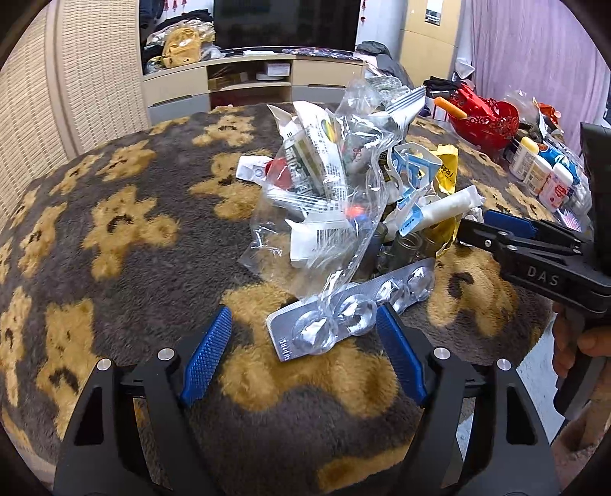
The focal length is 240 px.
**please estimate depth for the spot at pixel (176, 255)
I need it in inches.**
6.2

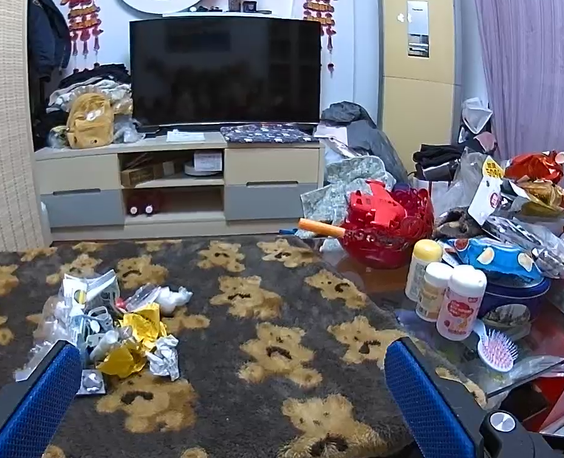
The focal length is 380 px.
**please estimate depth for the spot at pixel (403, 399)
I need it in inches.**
3.9

